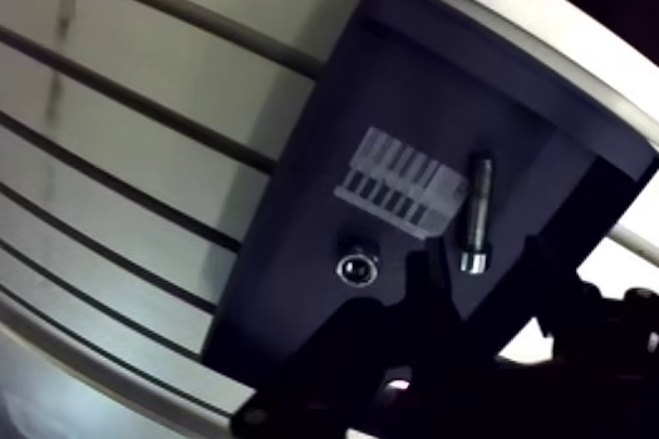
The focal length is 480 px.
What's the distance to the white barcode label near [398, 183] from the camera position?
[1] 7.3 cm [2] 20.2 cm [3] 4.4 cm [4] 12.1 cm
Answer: [2]
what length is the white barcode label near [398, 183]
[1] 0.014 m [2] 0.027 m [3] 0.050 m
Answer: [3]
